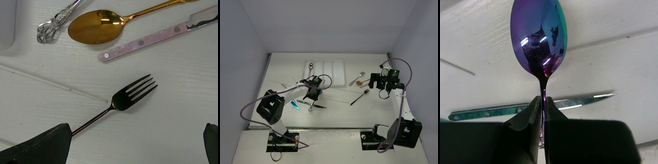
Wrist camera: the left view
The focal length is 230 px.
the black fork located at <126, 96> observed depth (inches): 10.6
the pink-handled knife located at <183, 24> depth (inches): 10.5
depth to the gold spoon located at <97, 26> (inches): 10.8
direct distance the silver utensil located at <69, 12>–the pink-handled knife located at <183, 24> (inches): 5.8
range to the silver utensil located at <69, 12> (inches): 12.0
